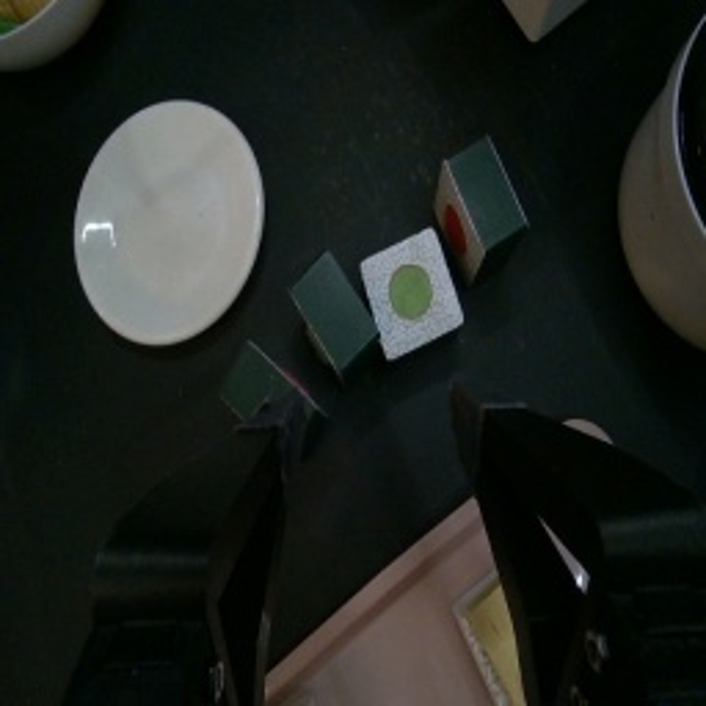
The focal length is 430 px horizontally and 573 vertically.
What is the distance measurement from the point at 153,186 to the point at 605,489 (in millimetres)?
225

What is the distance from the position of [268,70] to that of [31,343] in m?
0.17

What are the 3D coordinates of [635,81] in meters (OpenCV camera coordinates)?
(0.148, -0.107, 0.226)

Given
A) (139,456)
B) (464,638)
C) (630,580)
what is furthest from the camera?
(139,456)

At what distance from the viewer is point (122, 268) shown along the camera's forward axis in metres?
0.22

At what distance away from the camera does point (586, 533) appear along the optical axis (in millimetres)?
75

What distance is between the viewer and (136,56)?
0.25 metres

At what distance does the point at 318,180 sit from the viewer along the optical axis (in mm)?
226

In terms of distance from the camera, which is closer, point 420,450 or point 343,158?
point 420,450

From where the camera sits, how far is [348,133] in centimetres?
23.0

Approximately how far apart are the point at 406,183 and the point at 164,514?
0.18m

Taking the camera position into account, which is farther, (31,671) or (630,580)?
(31,671)

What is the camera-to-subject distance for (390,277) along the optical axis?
19.3cm

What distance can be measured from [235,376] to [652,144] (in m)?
0.19

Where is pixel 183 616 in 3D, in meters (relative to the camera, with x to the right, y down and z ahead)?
(-0.028, 0.032, 0.070)

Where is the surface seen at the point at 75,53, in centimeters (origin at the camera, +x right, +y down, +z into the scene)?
(-16.4, -13.1, 25.1)

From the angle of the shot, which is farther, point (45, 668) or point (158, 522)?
point (45, 668)

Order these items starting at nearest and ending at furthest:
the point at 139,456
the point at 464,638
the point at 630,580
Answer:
the point at 630,580 < the point at 464,638 < the point at 139,456

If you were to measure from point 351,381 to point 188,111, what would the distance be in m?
0.14

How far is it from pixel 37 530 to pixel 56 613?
0.03 metres

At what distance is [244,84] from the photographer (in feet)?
0.79

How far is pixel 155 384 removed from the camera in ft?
0.69

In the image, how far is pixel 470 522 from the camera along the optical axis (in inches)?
7.35
